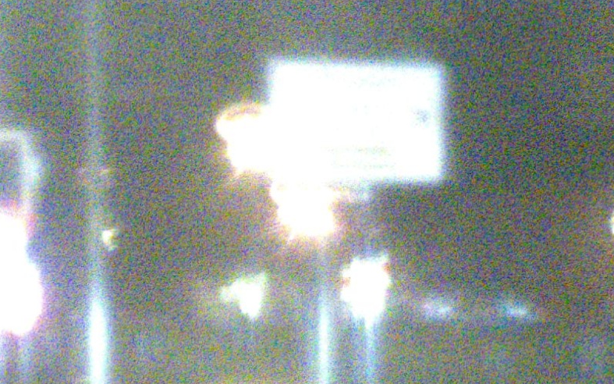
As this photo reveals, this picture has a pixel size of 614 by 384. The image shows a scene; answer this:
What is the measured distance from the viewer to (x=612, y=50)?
24.7m

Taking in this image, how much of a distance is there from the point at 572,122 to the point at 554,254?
1.23 meters

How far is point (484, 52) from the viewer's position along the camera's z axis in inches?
978

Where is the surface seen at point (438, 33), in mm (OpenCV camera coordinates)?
(1207, -1452, 24749)

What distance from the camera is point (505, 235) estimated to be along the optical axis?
81.3 feet

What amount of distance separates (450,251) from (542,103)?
1643 mm

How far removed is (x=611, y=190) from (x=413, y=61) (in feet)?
7.18

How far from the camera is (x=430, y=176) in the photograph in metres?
24.8

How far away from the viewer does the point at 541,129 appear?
24.9 m

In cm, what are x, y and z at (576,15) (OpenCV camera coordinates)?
(248, -162, 2470)

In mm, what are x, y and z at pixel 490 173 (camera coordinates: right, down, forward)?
(1701, -171, 24889)

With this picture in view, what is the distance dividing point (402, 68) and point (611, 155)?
6.84 feet

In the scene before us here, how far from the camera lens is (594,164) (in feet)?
81.3

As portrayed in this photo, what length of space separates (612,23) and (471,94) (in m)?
1.44

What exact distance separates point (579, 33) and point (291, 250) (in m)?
3.37

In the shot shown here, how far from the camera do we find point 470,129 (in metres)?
24.8

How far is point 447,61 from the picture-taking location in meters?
24.8

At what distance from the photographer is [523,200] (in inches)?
979
